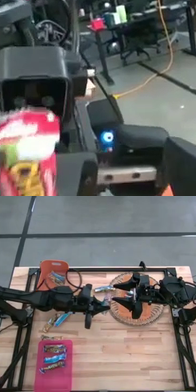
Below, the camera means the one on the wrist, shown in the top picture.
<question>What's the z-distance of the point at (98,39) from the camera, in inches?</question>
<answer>Approximately 190.8 in.</answer>
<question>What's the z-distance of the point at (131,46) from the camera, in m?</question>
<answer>Approximately 5.180 m.</answer>
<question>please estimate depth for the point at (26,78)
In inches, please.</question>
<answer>Approximately 7.1 in.</answer>
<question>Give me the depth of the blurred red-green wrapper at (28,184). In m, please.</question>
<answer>Approximately 0.125 m.</answer>
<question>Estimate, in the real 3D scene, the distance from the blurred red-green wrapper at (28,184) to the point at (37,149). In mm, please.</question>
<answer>Approximately 15 mm.</answer>
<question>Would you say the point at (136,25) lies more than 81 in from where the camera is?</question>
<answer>Yes.</answer>
